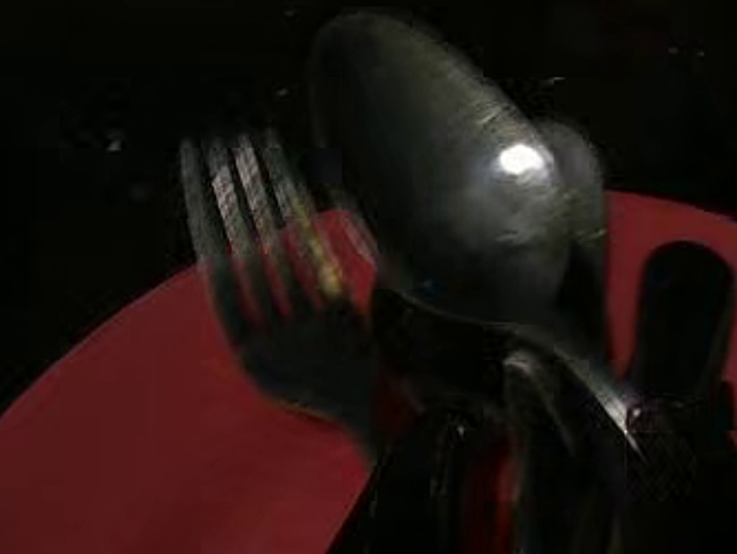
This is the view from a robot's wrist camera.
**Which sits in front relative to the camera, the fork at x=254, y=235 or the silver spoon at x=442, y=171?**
The silver spoon

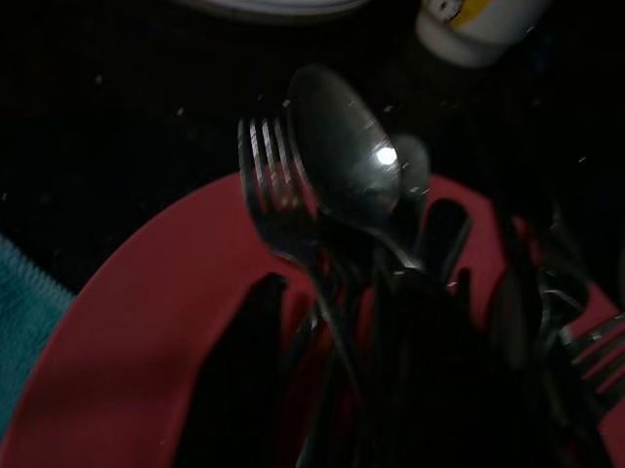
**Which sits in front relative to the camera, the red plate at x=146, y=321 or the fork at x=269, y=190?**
The red plate

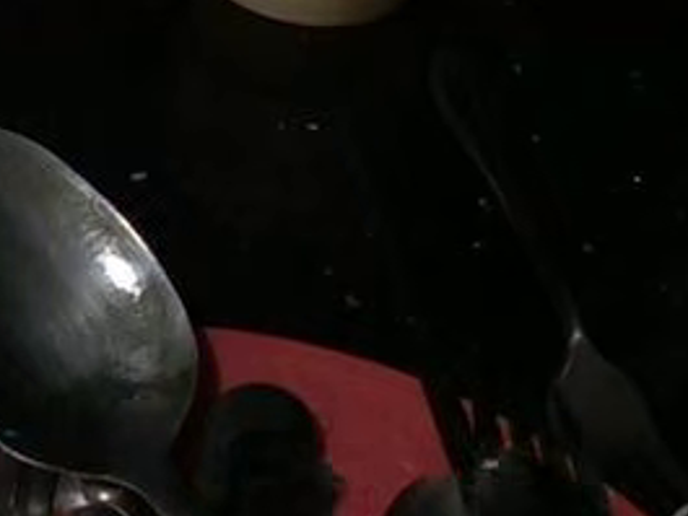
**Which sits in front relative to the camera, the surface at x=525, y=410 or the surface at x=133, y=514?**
The surface at x=133, y=514

